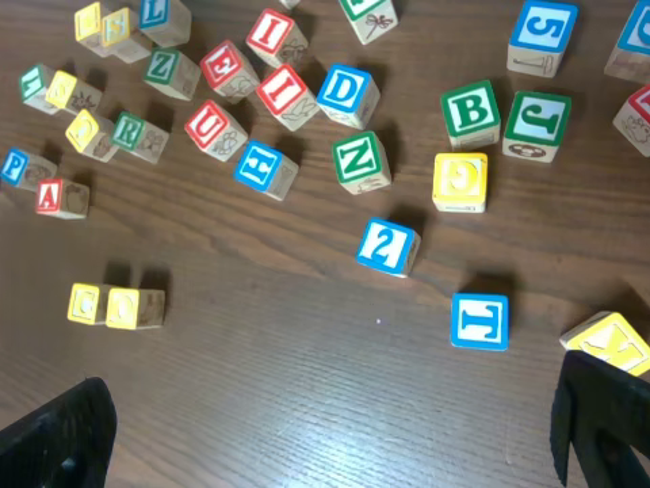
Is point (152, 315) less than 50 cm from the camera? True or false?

True.

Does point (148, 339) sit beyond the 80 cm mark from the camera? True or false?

False.

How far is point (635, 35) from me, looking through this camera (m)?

0.238 m.

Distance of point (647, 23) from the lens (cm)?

23.7 cm.

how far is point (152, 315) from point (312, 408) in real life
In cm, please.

14.6 cm.

